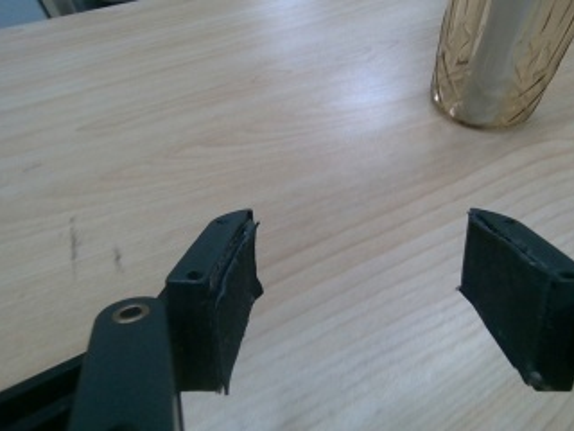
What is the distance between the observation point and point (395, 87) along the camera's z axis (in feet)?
0.924

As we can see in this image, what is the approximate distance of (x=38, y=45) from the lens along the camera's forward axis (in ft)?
1.152

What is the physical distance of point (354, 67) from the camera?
30.0 centimetres

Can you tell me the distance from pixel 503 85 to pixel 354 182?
4.18 inches

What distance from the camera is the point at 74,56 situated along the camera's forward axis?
0.337 meters

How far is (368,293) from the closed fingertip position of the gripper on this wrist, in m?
0.079

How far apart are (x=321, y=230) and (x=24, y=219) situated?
167mm

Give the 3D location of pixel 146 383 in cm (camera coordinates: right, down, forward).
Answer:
(-1.9, 2.3, 5.5)

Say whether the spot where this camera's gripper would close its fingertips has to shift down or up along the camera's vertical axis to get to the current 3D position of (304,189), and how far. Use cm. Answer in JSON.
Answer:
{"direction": "up", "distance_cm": 2.3}

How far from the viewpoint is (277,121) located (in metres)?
0.267

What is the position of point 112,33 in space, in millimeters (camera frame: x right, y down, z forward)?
(-154, -162, 357)

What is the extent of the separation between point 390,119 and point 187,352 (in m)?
0.224

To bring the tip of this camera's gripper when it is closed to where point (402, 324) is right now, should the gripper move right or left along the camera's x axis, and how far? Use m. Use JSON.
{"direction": "right", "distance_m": 0.033}

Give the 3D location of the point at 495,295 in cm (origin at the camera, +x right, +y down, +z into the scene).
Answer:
(4.8, 1.8, 8.4)

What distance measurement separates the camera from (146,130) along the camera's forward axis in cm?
27.0

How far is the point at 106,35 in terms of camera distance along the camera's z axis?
35.7 centimetres

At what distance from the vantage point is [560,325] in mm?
68

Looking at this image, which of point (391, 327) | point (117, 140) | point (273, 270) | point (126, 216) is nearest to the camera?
point (391, 327)

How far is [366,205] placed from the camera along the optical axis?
0.708 feet

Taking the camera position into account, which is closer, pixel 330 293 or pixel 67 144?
pixel 330 293

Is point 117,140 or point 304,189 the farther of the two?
point 117,140

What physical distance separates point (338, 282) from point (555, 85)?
231 millimetres

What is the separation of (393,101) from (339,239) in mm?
125

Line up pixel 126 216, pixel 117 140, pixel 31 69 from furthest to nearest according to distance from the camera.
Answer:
pixel 31 69 → pixel 117 140 → pixel 126 216

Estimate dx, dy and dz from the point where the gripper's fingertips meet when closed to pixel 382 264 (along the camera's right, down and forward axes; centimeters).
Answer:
(2.9, 1.7, 8.0)

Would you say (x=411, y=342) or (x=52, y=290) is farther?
(x=52, y=290)

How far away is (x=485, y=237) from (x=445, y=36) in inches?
7.51
